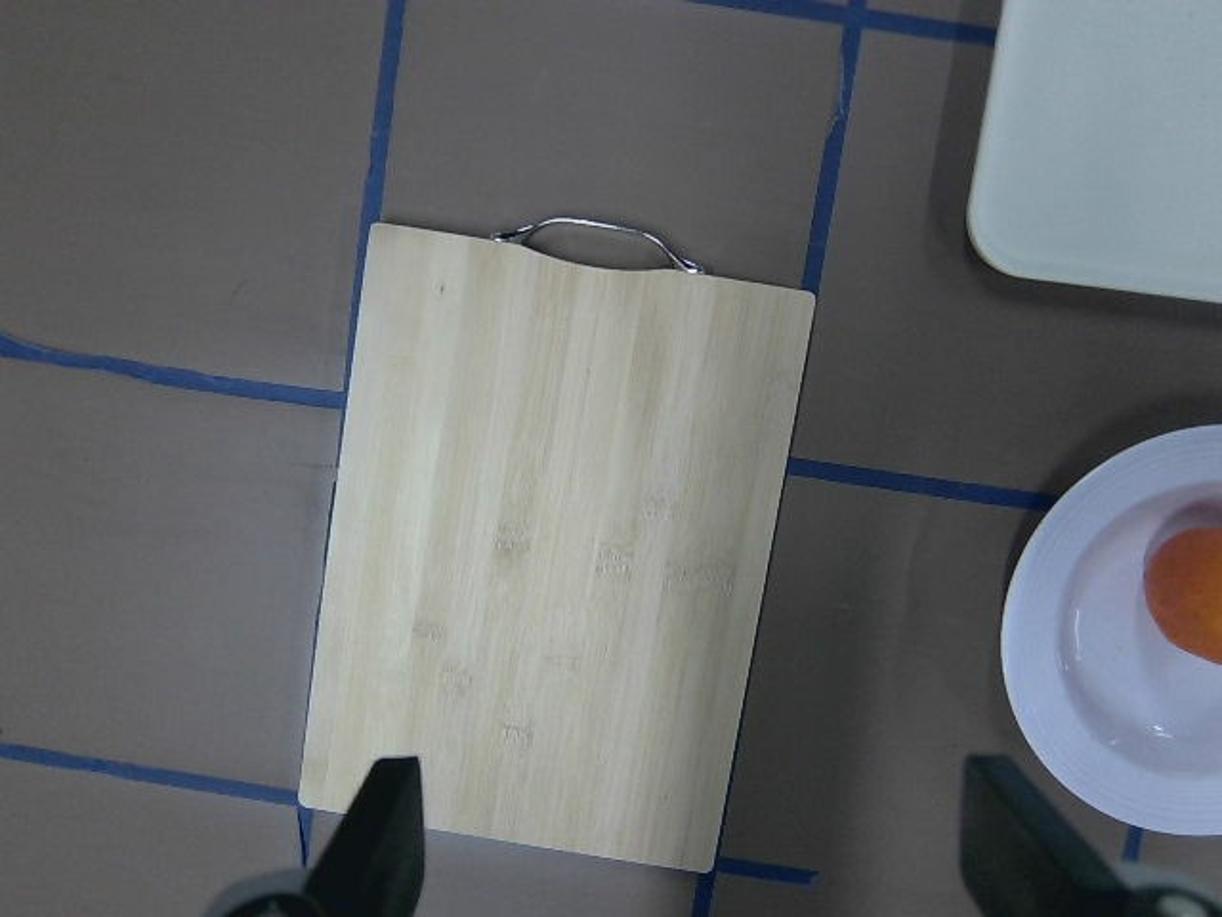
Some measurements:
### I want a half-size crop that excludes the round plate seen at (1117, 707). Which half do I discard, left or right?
right

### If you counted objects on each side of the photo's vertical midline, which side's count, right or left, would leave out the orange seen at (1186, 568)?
left

